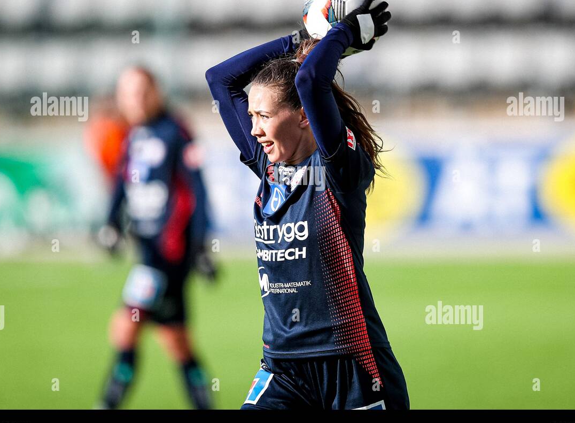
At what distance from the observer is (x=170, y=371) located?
493 inches

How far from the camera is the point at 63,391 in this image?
10868mm

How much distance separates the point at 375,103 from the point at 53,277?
720 centimetres

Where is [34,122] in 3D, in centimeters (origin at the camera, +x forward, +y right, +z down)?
(2827, -443, -156)

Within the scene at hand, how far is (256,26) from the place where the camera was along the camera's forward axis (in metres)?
30.0

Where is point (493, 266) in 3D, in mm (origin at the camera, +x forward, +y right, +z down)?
(19725, 2521, 674)

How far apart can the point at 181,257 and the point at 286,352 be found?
5.73m

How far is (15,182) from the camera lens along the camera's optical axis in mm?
19689

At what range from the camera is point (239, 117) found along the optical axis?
5491 millimetres

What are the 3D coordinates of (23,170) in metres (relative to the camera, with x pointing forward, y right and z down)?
(19.83, -3.24, -0.51)

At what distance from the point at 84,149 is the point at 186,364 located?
10845 millimetres

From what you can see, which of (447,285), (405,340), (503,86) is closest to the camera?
(405,340)

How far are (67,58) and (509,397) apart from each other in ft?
70.7

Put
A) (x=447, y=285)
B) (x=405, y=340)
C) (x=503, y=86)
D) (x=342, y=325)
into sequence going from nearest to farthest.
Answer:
(x=342, y=325) < (x=405, y=340) < (x=447, y=285) < (x=503, y=86)

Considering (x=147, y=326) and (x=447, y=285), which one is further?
(x=447, y=285)

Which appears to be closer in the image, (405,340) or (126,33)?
(405,340)

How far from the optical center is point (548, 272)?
1921 cm

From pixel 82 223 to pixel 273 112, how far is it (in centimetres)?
1576

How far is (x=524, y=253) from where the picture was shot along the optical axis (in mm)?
19878

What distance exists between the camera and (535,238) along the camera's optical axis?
1938 centimetres

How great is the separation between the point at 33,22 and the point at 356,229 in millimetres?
26430

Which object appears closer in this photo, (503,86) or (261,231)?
(261,231)

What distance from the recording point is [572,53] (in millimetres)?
28970
